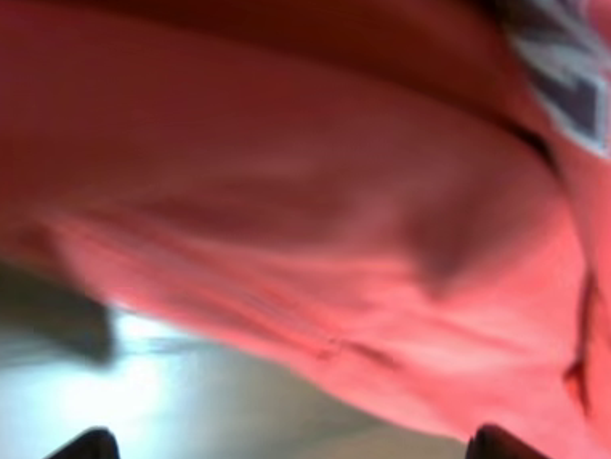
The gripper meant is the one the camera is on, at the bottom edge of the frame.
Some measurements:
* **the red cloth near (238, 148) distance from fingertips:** 5.6 cm.
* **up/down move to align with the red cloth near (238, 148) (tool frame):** Up 5.0 cm.
